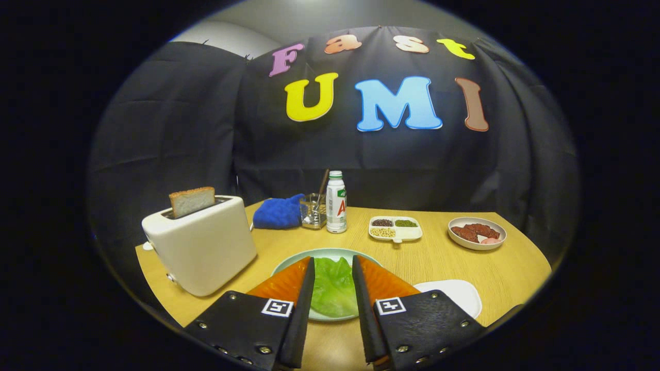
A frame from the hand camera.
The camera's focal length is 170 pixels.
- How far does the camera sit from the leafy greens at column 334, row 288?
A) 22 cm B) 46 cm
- A) 22 cm
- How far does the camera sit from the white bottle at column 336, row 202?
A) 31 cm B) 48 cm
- B) 48 cm
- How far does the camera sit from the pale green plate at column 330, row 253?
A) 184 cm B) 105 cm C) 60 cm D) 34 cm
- D) 34 cm
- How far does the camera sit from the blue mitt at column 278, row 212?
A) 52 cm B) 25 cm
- A) 52 cm
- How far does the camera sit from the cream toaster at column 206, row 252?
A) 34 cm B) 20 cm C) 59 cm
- B) 20 cm
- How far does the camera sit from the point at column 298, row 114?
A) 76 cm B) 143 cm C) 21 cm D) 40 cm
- A) 76 cm
